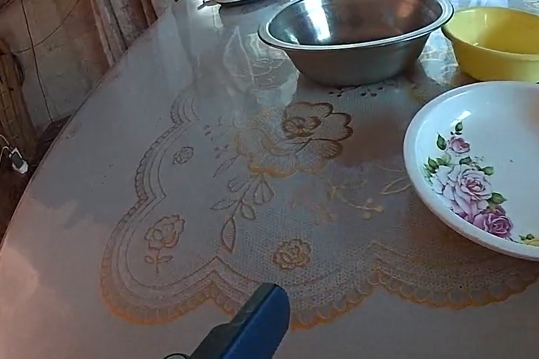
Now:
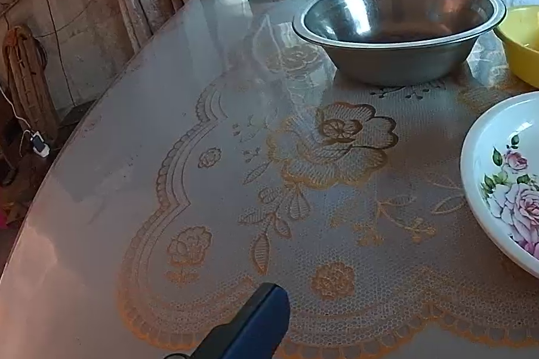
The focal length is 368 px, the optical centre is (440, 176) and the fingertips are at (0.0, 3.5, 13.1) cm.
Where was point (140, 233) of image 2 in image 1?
[120, 225]
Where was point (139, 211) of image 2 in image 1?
[120, 206]
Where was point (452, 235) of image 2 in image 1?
[399, 211]
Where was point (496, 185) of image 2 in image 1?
[440, 166]
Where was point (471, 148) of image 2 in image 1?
[414, 134]
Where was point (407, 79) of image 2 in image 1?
[362, 78]
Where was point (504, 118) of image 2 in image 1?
[446, 108]
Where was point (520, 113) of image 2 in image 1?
[461, 102]
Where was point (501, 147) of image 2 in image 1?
[445, 133]
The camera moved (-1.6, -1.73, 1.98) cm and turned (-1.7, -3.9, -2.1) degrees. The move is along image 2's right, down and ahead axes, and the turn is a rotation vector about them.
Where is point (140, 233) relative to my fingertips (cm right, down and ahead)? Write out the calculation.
In image 1: (120, 225)
Lens distortion: too large to triangulate
Depth ≈ 18.0 cm
Right of the camera ≈ -19.8 cm
Down from the camera ≈ 3.8 cm
Offset = (right, down, depth) − fingertips = (-19.8, 3.8, 18.0) − (0.0, 3.5, 13.1) = (-19.8, 0.3, 4.9) cm
Would closing now pinch that exact spot? no
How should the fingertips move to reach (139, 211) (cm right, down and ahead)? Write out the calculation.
In image 1: (120, 206)
Lens distortion: too large to triangulate
Depth ≈ 19.3 cm
Right of the camera ≈ -21.1 cm
Down from the camera ≈ 2.4 cm
Offset = (right, down, depth) − fingertips = (-21.1, 2.4, 19.3) − (0.0, 3.5, 13.1) = (-21.1, -1.1, 6.2) cm
Would closing now pinch that exact spot? no
